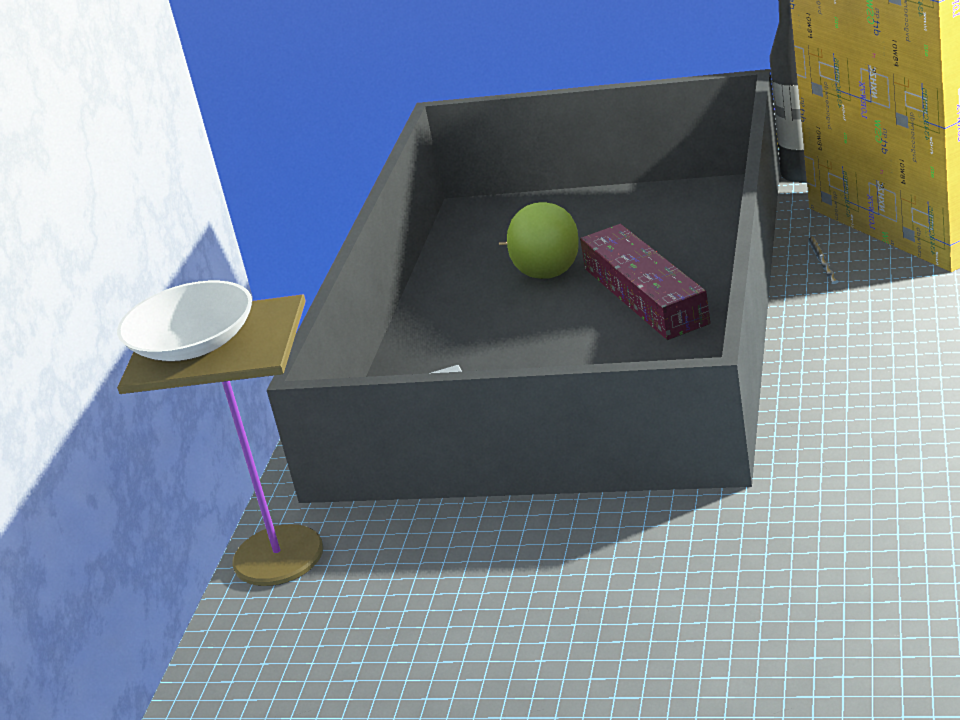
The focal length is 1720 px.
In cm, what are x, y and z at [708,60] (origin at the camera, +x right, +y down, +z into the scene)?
(59.1, -77.5, 444.9)

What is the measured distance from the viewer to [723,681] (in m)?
1.234

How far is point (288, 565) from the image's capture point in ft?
4.711

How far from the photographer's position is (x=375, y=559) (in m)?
1.435

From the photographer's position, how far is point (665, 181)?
1940 mm

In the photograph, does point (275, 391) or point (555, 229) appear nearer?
point (275, 391)

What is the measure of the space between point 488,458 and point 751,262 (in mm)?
298

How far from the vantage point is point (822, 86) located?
5.645ft

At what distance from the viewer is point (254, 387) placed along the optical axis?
7.447 feet

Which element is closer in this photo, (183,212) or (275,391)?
(275,391)

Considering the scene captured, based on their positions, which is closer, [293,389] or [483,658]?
[483,658]

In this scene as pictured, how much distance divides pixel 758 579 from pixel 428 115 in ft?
2.687

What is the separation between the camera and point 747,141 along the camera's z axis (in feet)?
6.229

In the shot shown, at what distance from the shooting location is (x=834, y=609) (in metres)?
1.279

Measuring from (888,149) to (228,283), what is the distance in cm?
68.3

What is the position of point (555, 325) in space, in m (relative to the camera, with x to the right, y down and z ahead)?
(0.075, -0.034, 1.708)

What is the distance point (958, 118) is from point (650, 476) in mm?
464

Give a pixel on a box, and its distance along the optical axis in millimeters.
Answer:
[645,281], 1672 millimeters
